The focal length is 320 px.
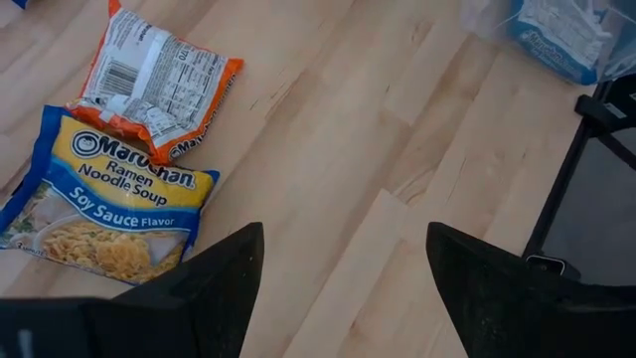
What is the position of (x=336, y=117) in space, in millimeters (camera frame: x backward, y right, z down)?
(-347, 18, -69)

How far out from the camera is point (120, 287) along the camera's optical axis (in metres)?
0.281

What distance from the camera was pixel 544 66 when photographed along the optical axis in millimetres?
426

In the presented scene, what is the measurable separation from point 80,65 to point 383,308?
1.234ft

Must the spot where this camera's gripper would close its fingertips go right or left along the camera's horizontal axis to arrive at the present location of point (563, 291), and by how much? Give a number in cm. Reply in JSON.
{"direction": "right", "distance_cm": 3.6}

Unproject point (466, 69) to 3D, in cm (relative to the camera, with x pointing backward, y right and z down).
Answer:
(-39.4, 18.1, -13.9)

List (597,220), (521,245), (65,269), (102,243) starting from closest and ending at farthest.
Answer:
(102,243), (65,269), (521,245), (597,220)

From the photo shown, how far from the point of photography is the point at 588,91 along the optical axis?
44.1cm

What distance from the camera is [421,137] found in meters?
0.370

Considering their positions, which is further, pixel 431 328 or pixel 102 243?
pixel 431 328

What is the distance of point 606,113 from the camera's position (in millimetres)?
435

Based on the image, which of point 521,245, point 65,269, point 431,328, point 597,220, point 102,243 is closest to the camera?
point 102,243

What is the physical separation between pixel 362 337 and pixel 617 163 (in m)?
1.883

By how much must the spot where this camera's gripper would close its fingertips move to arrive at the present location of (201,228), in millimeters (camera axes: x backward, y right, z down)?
(-193, -122, 24)

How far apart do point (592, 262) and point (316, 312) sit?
170.8cm

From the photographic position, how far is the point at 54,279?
0.886 ft

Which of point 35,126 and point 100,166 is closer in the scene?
point 100,166

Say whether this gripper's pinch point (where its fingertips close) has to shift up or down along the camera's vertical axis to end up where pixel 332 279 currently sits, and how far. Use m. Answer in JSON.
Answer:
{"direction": "down", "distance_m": 0.081}

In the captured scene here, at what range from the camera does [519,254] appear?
1.271ft

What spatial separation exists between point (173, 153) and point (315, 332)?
0.715 ft

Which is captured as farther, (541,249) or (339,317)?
(541,249)

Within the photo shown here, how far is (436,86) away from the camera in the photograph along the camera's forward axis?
1.252 ft

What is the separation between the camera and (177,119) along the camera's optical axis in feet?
0.918

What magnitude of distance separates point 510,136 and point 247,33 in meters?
0.335

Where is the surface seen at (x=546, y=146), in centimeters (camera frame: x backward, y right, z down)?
(-41.4, 29.4, -4.6)

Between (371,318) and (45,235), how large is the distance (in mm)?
297

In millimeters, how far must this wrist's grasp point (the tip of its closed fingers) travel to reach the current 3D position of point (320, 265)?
228
